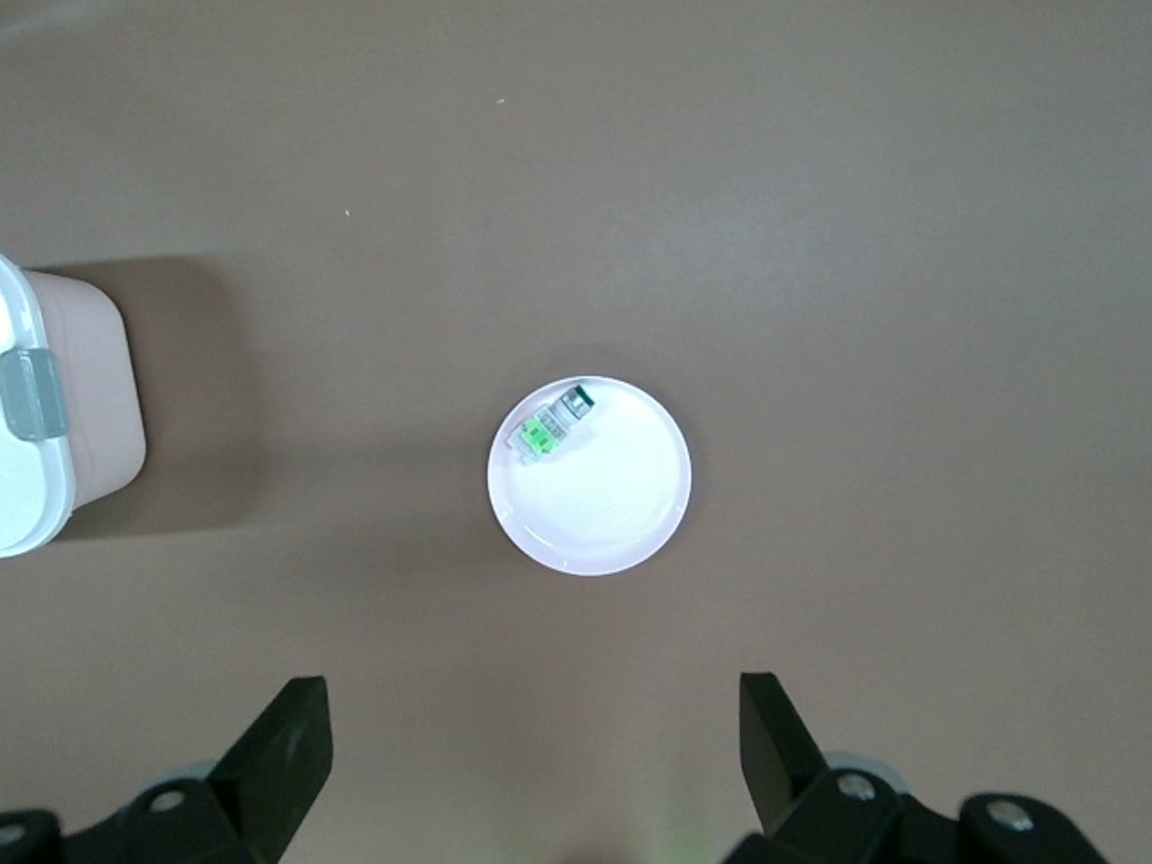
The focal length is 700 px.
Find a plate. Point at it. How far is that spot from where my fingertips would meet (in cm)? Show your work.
Where the fingertips would meet: at (534, 688), depth ≈ 16.4 cm
Plate: at (594, 508), depth ≈ 65.1 cm
Ahead = object depth − fingertip depth = 65.1 − 16.4 = 48.7 cm
Right of the fingertips ≈ 2.5 cm
Down from the fingertips ≈ 0.9 cm
Straight-line distance = √(ahead² + right² + down²) = √(48.7² + 2.5² + 0.9²) = 48.8 cm
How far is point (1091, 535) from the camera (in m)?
0.64
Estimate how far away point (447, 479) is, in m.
0.66
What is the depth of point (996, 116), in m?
0.59
